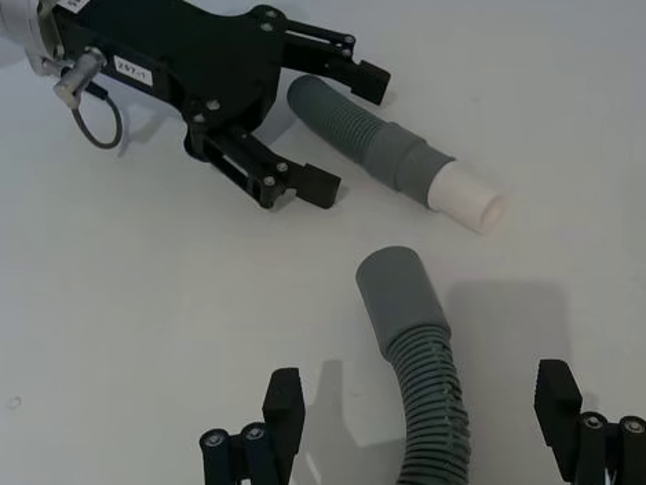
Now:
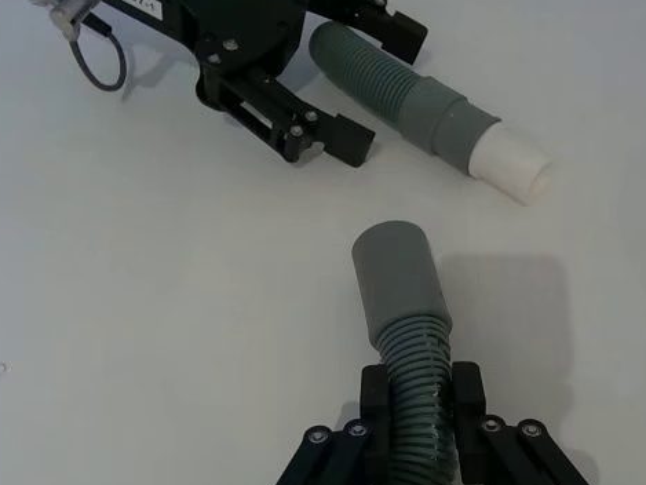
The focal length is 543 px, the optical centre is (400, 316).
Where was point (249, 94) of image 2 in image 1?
[229, 148]
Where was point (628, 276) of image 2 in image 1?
[574, 292]
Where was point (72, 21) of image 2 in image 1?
[73, 92]
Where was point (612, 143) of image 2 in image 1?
[557, 174]
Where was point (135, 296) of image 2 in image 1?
[134, 332]
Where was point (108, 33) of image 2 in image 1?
[104, 97]
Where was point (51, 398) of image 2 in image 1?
[60, 427]
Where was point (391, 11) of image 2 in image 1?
[357, 60]
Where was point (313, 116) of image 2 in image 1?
[284, 167]
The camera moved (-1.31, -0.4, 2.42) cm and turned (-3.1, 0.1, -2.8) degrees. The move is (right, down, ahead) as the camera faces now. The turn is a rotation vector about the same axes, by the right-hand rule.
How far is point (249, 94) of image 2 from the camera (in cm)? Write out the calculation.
In image 1: (229, 148)
Lens distortion: small
Corrected for the turn = (229, 148) rotated by (3.1, -0.1, 2.8) degrees = (234, 107)
Shift in x = 234 - 249 = -15 px
Pixels from centre = 234 - 400 = -166 px
Depth = (focal length * move right - pixels from centre * move ahead) / shift = (543 * (-1.31) - (-166) * 2.42) / (-15) = (-711.33 - (-401.72)) / (-15) = -309.61 / (-15) = 20.6 cm
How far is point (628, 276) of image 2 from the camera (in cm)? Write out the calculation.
In image 1: (574, 292)
Lens distortion: small
Corrected for the turn = (574, 292) rotated by (3.1, -0.1, 2.8) degrees = (575, 271)
Shift in x = 575 - 628 = -53 px
Pixels from centre = 575 - 400 = 175 px
Depth = (focal length * move right - pixels from centre * move ahead) / shift = (543 * (-1.31) - 175 * 2.42) / (-53) = (-711.33 - 423.5) / (-53) = -1134.83 / (-53) = 21.4 cm
